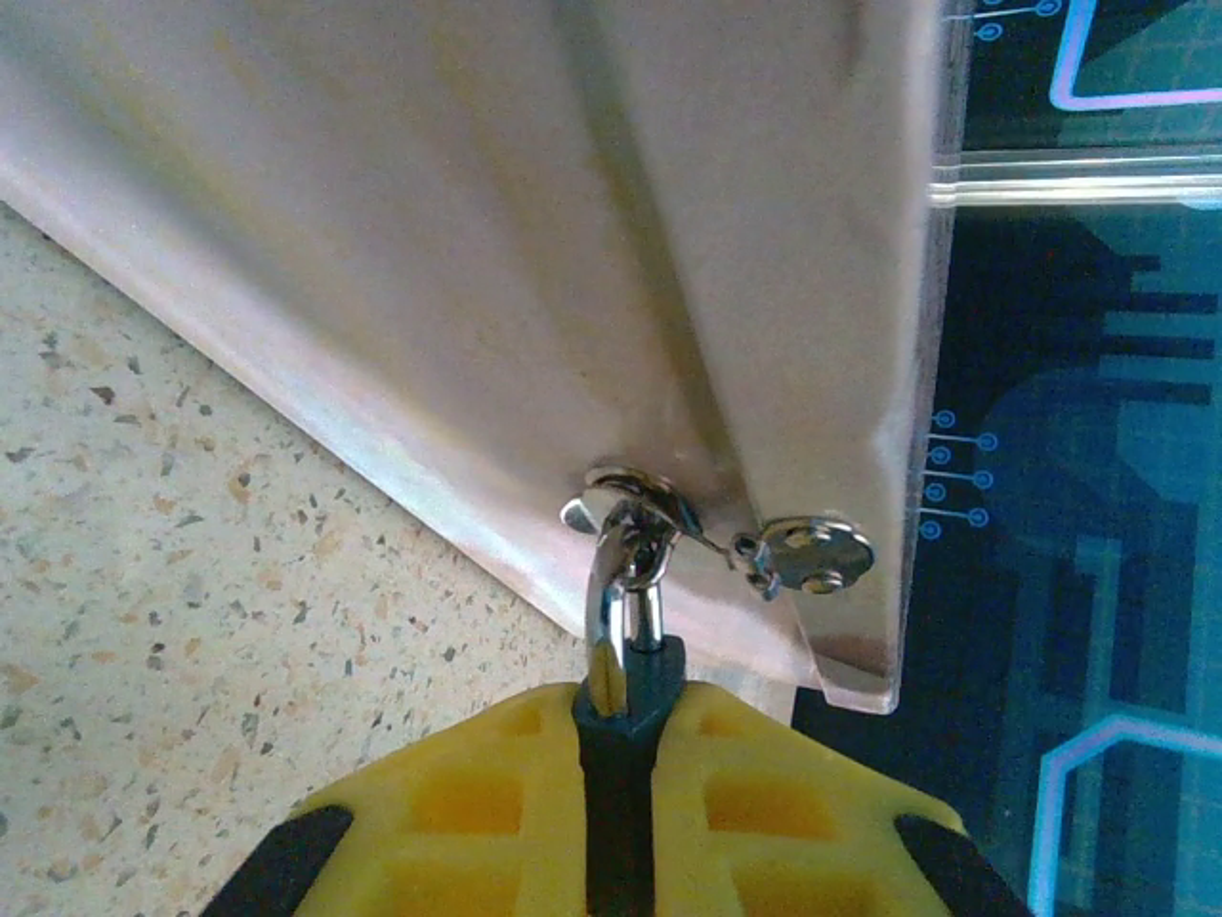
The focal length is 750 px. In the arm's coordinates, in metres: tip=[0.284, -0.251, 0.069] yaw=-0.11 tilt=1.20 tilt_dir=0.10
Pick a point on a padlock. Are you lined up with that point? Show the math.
Padlock: pixel (619, 767)
Spot straight below the gripper: (272, 638)
Gap right in the picture ≈ -0.015 m, after correcting for the viewing angle (in raw pixels, the point is right of the landing spot)
Gap up in the picture ≈ 0.007 m, after correcting for the viewing angle (in raw pixels, the point is below the landing spot)
Picture right, in the arm's axes = (cos(yaw), sin(yaw)) = (cos(-0.11), sin(-0.11)) = (0.994, -0.110)
Picture up, in the arm's axes = (-sin(yaw), cos(yaw)) = (0.110, 0.994)
Move = gap right × picture right + gap up × picture up = -0.015 × (0.994, -0.110) + 0.007 × (0.110, 0.994) = (-0.014, 0.009) m
Target = tip + move = (0.284, -0.251) + (-0.014, 0.009) = (0.270, -0.242) m
Length of the move = √((-0.014)² + 0.009²) = 0.017 m
Lined up (within 0.02 m)? 0.017 < 0.02, so yes
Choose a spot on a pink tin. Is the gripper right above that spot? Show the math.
Pink tin: pixel (478, 249)
Spot straight below the gripper: (272, 638)
Gap right in the picture ≈ -0.021 m, after correcting for the viewing angle (in raw pixels, the point is right of the landing spot)
Gap up in the picture ≈ 0.058 m
Picture right, in the arm's axes = (cos(yaw), sin(yaw)) = (cos(-0.11), sin(-0.11)) = (0.994, -0.110)
Picture up, in the arm's axes = (-sin(yaw), cos(yaw)) = (0.110, 0.994)
Move = gap right × picture right + gap up × picture up = -0.021 × (0.994, -0.110) + 0.058 × (0.110, 0.994) = (-0.014, 0.060) m
Target = tip + move = (0.284, -0.251) + (-0.014, 0.060) = (0.270, -0.191) m
Length of the move = √((-0.014)² + 0.060²) = 0.062 m
Lined up (within 0.02 m)? 0.062 ≥ 0.02, so no
